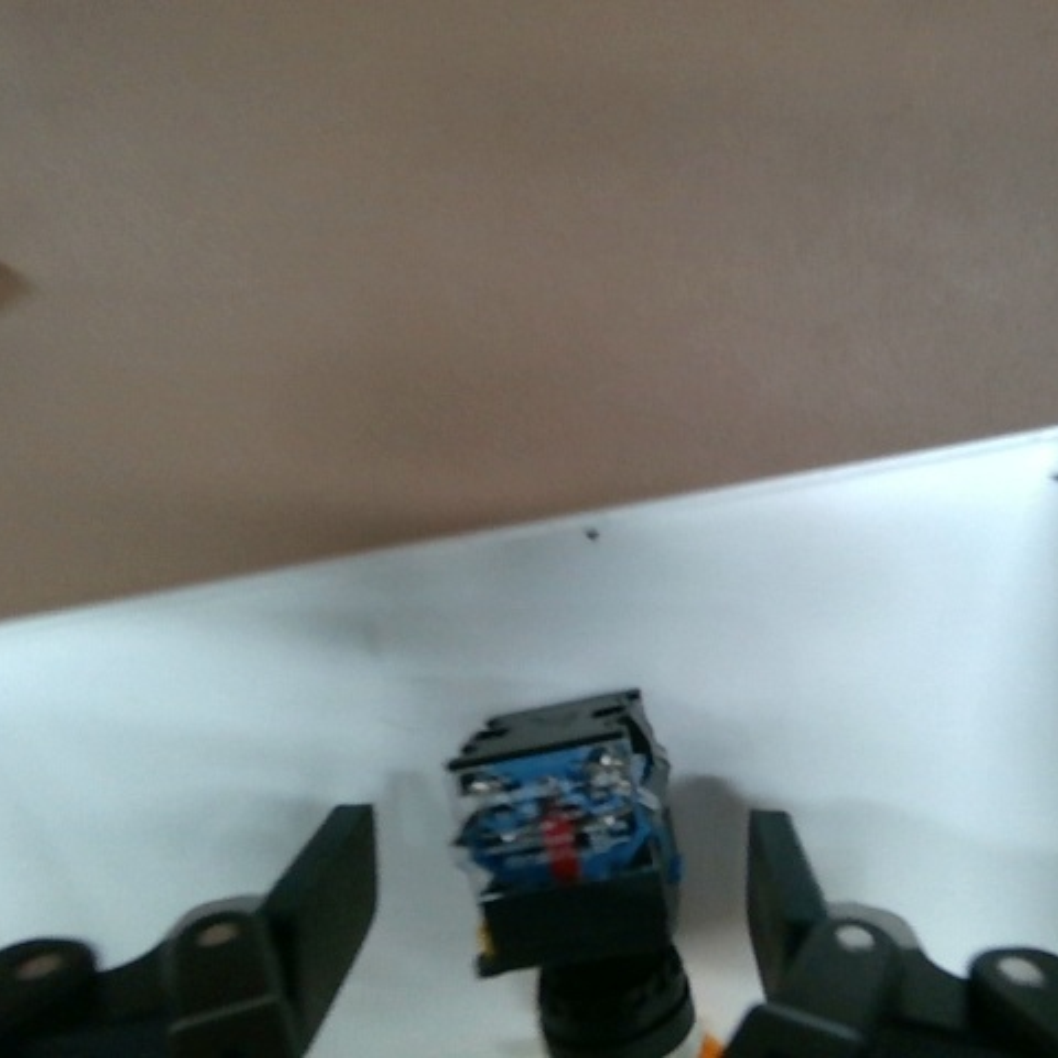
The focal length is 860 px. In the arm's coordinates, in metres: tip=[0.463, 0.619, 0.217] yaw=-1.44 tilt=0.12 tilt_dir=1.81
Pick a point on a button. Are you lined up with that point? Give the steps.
Button: at (563, 827)
Spot straight below the gripper: (566, 842)
Gap right in the picture ≈ 0.000 m
Gap up in the picture ≈ 0.004 m
Picture right, in the arm's axes = (cos(yaw), sin(yaw)) = (cos(-1.44), sin(-1.44)) = (0.130, -0.991)
Picture up, in the arm's axes = (-sin(yaw), cos(yaw)) = (0.991, 0.130)
Move = gap right × picture right + gap up × picture up = 0.000 × (0.130, -0.991) + 0.004 × (0.991, 0.130) = (0.004, 0.001) m
New position = tip + move = (0.463, 0.619) + (0.004, 0.001) = (0.467, 0.620) m
Length of the move = √(0.004² + 0.001²) = 0.004 m
Lined up (within 0.02 m)? 0.004 < 0.02, so yes
